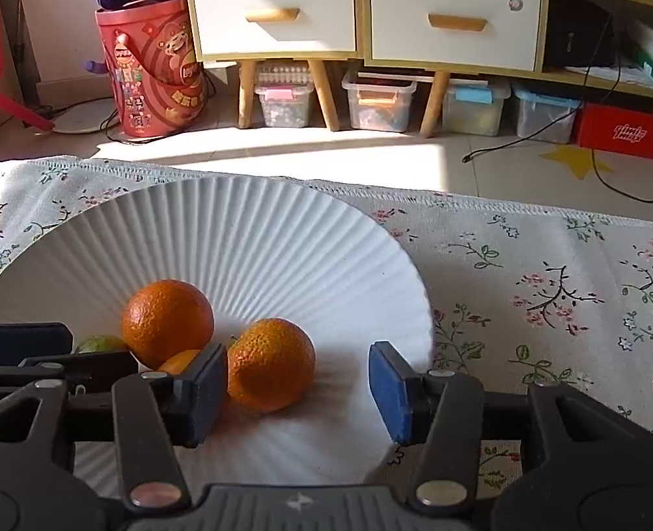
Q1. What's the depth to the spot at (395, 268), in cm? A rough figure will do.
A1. 21 centimeters

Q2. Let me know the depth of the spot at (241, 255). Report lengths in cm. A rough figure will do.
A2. 25 centimeters

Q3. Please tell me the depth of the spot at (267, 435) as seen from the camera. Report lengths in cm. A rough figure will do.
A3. 17 centimeters

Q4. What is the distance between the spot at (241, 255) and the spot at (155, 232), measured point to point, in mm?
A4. 52 millimeters

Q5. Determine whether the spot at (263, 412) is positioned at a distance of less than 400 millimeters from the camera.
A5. yep

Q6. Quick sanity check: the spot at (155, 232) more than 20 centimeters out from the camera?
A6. yep

